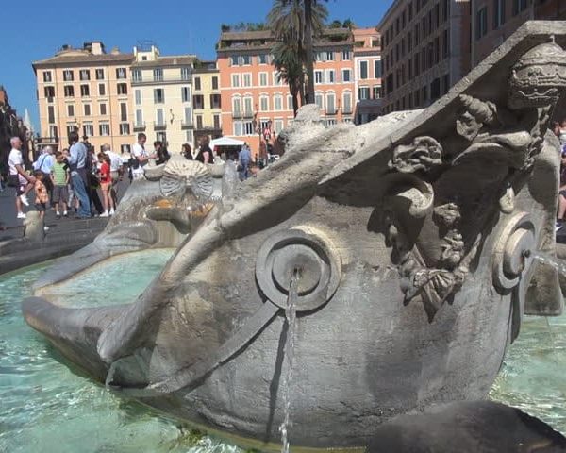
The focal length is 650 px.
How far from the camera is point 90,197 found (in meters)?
12.4

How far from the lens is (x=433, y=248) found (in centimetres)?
215

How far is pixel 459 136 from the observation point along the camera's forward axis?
192 centimetres

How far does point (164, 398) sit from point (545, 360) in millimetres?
1995

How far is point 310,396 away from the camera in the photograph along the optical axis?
2398 mm

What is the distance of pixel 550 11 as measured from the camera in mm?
28578

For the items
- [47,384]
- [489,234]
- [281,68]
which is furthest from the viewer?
[281,68]

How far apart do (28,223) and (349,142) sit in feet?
21.3

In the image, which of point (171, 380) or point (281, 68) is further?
point (281, 68)

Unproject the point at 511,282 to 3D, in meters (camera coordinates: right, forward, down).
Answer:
(0.84, 2.40, 0.21)

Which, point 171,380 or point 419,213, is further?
point 171,380

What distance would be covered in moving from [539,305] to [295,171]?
1.40 m

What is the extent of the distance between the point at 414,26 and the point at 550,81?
204 ft

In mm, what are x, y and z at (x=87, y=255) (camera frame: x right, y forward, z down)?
(-1643, 5469, 242)

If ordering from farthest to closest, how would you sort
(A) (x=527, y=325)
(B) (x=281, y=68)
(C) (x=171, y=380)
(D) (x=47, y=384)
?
(B) (x=281, y=68) > (A) (x=527, y=325) > (D) (x=47, y=384) > (C) (x=171, y=380)

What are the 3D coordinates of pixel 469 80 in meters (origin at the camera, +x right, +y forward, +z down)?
(0.52, 1.83, -0.41)

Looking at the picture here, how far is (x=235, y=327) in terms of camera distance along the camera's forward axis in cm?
243

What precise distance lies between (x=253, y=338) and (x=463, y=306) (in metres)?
0.76

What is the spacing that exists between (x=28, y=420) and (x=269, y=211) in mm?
1475

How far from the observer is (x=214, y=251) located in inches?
94.0

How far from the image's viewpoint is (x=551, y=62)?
173 cm

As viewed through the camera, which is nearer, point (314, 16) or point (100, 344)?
point (100, 344)

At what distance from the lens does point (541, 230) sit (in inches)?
98.5
